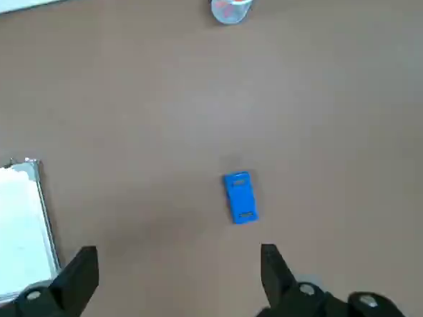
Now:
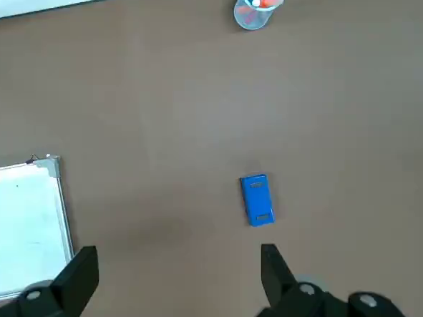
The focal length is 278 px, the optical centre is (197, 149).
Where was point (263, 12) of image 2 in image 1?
[240, 5]
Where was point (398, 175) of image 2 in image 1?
[383, 168]
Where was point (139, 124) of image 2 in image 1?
[119, 124]
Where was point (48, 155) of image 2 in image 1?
[27, 159]
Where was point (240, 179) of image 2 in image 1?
[222, 178]
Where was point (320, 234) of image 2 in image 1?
[305, 230]
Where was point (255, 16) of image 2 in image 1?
[233, 9]
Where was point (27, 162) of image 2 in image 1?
[5, 167]
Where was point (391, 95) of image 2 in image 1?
[374, 87]
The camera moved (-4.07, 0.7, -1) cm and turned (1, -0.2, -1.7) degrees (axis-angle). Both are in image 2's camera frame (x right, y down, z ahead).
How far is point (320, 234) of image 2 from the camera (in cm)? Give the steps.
Match in image 1: (305, 230)
Lens distortion: small
With the camera's turn undone = (305, 230) rotated by (-1, 0.2, 1.7) degrees = (304, 239)
Shift in x = 304 - 320 = -16 px
Pixels from centre = 304 - 197 = 107 px
Depth = (focal length * move right - pixels from centre * move ahead) / shift = (278 * (-4.07) - 107 * (-1)) / (-16) = (-1131.46 - (-107)) / (-16) = -1024.46 / (-16) = 64.0 cm
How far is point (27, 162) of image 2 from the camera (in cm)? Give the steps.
Match in image 1: (5, 167)
Lens distortion: small
With the camera's turn undone = (5, 167) rotated by (-1, 0.2, 1.7) degrees = (6, 166)
Shift in x = 6 - 27 = -21 px
Pixels from centre = 6 - 197 = -191 px
Depth = (focal length * move right - pixels from centre * move ahead) / shift = (278 * (-4.07) - (-191) * (-1)) / (-21) = (-1131.46 - 191) / (-21) = -1322.46 / (-21) = 63.0 cm
